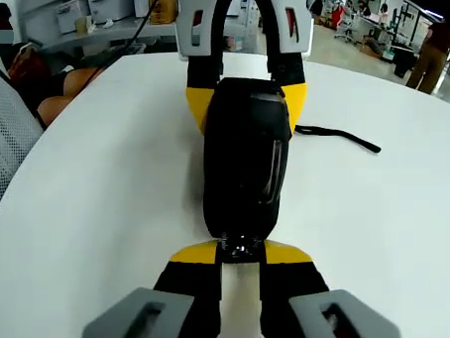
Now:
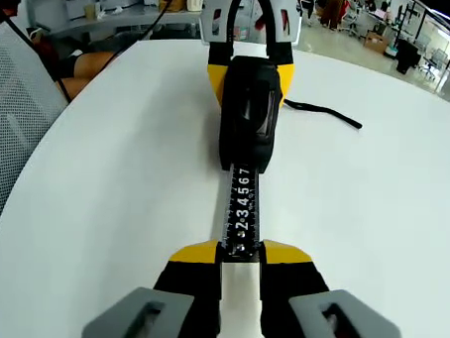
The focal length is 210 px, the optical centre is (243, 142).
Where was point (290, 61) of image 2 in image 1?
[301, 80]
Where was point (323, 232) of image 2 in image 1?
hidden
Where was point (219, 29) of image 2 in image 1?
[200, 38]
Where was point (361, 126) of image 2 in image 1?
[379, 150]
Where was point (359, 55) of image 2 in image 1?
[355, 60]
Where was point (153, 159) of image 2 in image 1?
[129, 208]
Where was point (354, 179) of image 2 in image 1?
[376, 219]
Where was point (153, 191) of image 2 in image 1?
[130, 252]
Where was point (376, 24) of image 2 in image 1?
[371, 28]
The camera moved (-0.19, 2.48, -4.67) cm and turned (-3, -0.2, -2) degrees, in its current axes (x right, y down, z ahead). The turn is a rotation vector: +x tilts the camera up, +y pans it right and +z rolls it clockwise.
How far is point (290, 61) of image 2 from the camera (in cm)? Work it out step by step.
Same point in image 1: (301, 80)
Lens distortion: too large to triangulate
Depth ≈ 19.1 cm
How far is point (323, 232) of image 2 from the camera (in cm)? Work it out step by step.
Same point in image 1: hidden, so can't triangulate
Depth ≈ 15.7 cm
